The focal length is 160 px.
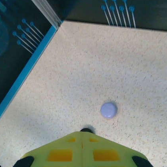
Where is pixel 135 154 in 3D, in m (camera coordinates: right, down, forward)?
(0.021, 0.029, 0.065)

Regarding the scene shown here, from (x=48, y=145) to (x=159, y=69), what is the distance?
476 millimetres

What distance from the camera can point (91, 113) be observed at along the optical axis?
1.651 feet

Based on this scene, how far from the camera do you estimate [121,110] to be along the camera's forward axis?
1.534 feet

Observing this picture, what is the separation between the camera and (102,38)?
2.042ft

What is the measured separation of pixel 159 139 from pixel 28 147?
429mm

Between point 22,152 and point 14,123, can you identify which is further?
point 14,123

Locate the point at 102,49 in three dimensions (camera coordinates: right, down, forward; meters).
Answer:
(0.072, -0.132, 0.599)

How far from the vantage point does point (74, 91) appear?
570mm

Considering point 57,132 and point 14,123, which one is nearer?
point 57,132

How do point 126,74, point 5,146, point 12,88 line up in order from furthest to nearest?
point 12,88
point 5,146
point 126,74

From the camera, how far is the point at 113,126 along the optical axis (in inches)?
17.97

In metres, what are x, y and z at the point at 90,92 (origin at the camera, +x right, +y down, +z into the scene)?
(0.023, 0.030, 0.541)

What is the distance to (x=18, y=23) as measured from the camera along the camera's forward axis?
68.4 cm

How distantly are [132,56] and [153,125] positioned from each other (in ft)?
0.771

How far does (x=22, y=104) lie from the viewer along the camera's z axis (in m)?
0.657

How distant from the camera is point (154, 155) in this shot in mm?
386

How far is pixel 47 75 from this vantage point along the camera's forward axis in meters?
0.665

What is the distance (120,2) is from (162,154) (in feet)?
1.527

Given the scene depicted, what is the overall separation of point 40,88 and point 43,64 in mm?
120

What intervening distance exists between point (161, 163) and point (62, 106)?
13.37 inches

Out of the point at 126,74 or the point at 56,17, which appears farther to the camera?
the point at 56,17

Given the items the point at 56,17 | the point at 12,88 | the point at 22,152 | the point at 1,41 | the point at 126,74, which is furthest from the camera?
the point at 56,17
